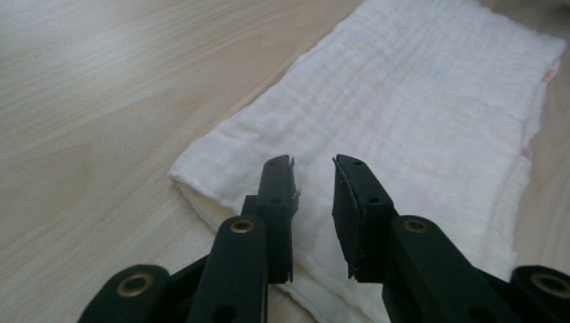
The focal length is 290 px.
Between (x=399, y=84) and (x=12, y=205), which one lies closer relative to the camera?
(x=12, y=205)

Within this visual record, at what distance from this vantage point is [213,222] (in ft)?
0.400

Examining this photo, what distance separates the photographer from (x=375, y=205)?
0.071m

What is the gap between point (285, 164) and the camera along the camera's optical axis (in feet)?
0.312

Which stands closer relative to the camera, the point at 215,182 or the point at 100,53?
the point at 215,182

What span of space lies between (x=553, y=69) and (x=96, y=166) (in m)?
0.313

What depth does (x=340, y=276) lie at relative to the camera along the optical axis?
10.6cm

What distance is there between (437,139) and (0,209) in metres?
0.207

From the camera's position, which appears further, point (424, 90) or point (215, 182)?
point (424, 90)

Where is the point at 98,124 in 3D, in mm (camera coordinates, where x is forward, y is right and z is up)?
(139, -90, 18)

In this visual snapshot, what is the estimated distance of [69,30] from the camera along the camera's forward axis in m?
0.170

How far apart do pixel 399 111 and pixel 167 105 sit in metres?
0.131

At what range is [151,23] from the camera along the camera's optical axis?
0.605 feet

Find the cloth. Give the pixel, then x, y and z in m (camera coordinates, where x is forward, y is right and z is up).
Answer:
[417, 121], at (0.169, 0.077, 0.023)

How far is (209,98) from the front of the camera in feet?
0.519

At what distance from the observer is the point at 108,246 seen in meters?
0.112

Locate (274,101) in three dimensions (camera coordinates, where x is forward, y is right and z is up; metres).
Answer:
(0.157, -0.006, 0.032)

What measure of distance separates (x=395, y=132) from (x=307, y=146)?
0.056 meters
